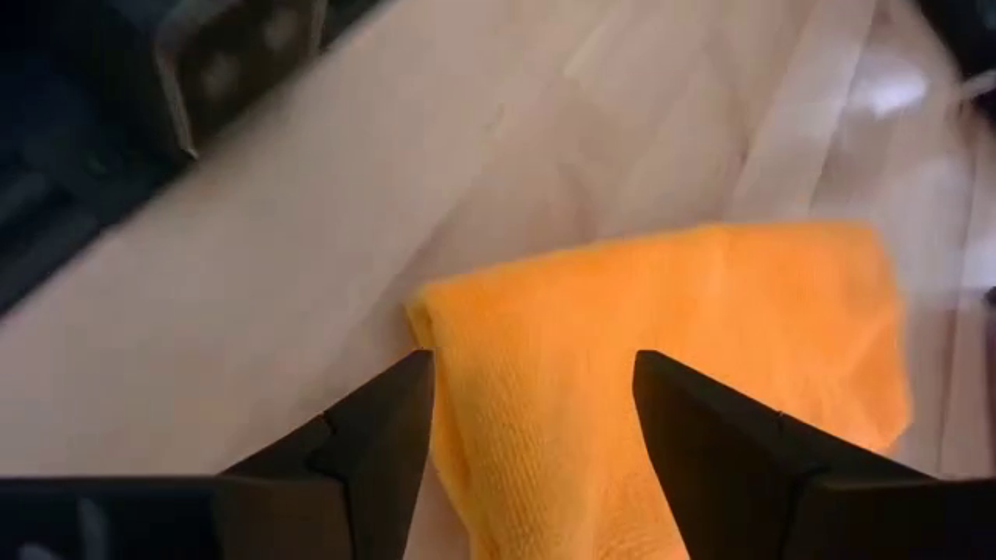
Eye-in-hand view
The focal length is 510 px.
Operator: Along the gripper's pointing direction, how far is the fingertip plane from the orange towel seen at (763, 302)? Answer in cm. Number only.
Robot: 8
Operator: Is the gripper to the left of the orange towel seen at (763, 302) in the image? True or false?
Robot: true
